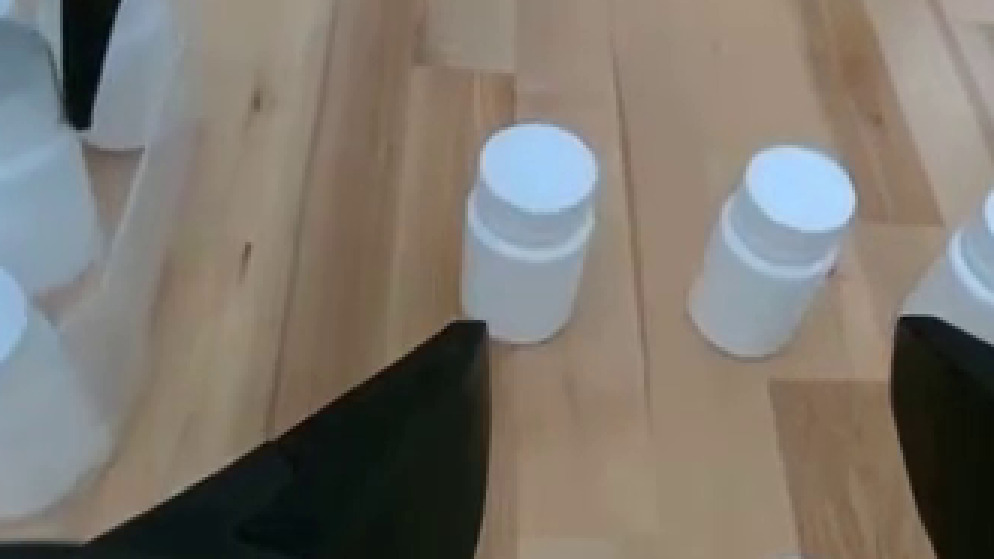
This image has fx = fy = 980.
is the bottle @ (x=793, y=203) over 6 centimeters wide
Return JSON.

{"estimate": false}

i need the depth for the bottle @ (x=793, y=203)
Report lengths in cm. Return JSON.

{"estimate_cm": 30.1}

